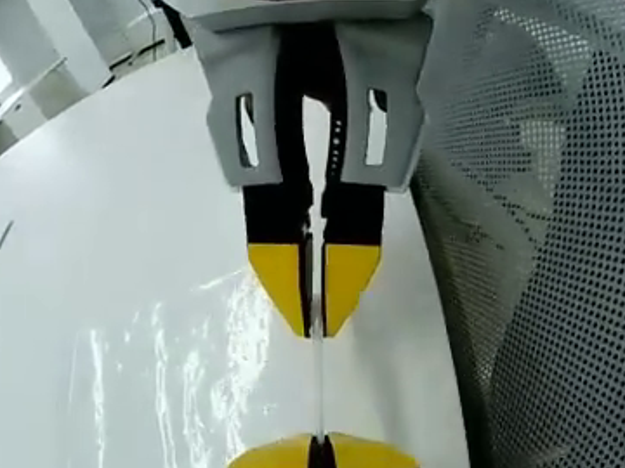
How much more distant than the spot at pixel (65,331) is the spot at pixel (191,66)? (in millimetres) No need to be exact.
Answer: 337
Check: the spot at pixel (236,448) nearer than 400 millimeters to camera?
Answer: Yes.
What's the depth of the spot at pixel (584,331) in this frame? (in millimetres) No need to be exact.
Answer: 121
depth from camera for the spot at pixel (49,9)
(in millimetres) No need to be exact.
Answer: 2737
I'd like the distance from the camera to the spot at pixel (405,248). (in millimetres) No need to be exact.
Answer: 229
